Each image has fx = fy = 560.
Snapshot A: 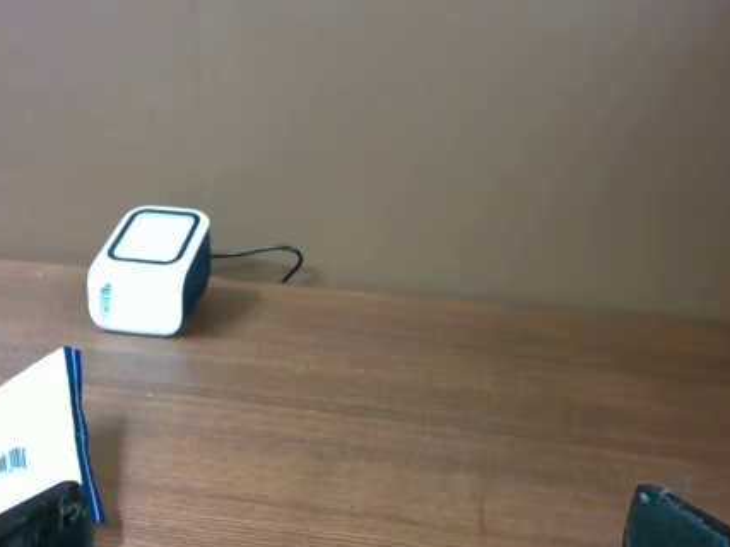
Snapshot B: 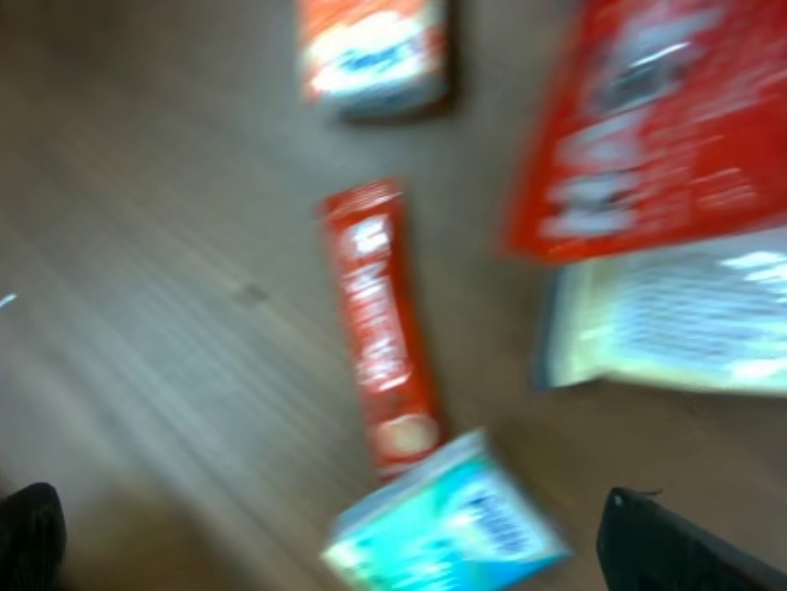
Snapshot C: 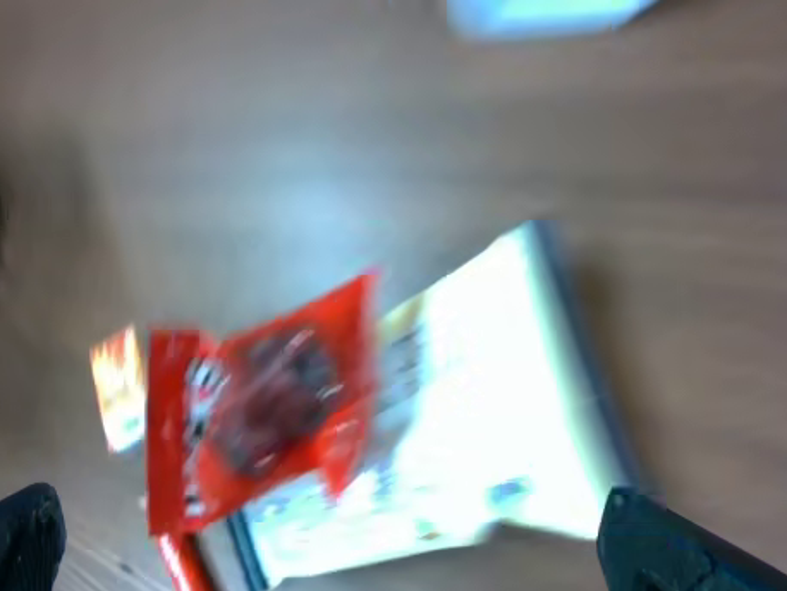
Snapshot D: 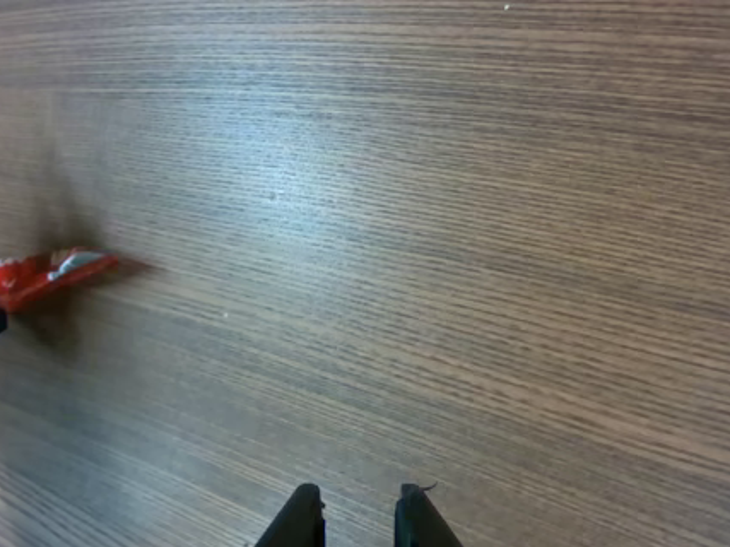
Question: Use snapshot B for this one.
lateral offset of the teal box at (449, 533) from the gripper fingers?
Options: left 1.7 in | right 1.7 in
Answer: right 1.7 in

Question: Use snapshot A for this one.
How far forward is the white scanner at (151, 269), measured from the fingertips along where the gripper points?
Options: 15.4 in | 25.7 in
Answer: 15.4 in

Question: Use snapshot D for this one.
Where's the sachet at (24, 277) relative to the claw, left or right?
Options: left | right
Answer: left

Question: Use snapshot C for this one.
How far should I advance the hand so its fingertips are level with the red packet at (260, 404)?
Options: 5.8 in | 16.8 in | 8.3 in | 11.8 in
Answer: 5.8 in

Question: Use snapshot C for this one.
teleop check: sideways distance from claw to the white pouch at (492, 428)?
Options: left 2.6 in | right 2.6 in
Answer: right 2.6 in

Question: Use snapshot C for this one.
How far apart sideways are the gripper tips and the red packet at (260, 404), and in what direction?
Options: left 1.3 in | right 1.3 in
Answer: left 1.3 in

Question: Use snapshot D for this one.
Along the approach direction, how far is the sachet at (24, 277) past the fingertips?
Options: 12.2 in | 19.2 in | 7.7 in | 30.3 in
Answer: 7.7 in

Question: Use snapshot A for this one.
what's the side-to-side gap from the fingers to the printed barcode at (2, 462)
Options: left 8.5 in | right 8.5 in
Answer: left 8.5 in

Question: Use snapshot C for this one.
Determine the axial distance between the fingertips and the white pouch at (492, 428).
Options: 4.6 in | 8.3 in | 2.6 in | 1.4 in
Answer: 4.6 in

